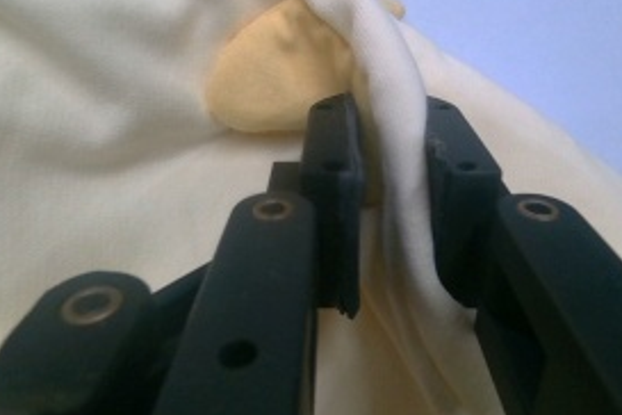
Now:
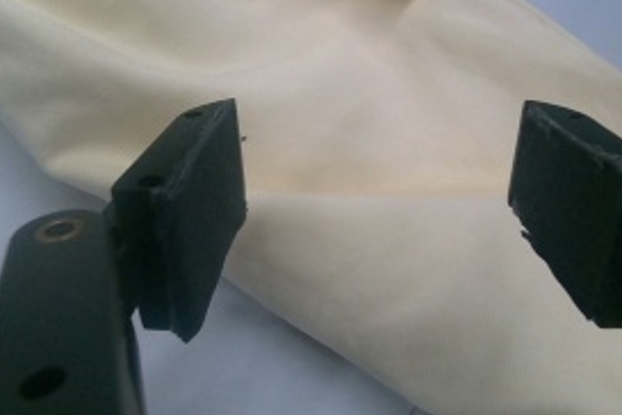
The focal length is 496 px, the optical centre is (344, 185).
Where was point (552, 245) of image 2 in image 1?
on the gripper
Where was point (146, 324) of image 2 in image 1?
on the gripper
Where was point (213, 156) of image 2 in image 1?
on the gripper
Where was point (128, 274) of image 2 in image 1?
on the gripper
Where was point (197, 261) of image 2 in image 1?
on the gripper
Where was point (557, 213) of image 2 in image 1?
on the gripper
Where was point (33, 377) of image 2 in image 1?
on the gripper
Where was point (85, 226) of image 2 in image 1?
on the gripper
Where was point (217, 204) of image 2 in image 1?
on the gripper
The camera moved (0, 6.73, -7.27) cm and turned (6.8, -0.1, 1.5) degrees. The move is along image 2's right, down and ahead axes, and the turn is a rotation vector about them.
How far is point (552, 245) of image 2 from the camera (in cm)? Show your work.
Match in image 1: it moves with the camera, so can't triangulate
Depth by eye ≈ 9.8 cm
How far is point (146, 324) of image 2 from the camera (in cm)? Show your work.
Match in image 1: it moves with the camera, so can't triangulate
Depth by eye ≈ 8.3 cm
